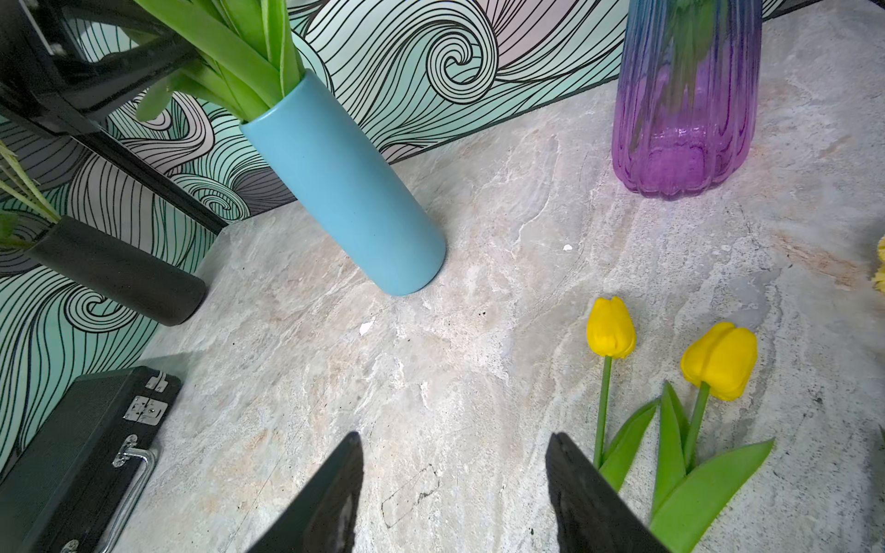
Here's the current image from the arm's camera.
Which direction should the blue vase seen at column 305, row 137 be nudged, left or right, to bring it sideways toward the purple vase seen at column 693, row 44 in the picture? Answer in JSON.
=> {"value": "right"}
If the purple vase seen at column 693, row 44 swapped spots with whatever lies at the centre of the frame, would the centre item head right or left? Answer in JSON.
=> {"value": "right"}
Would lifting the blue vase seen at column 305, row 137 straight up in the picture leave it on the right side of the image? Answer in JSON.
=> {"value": "no"}
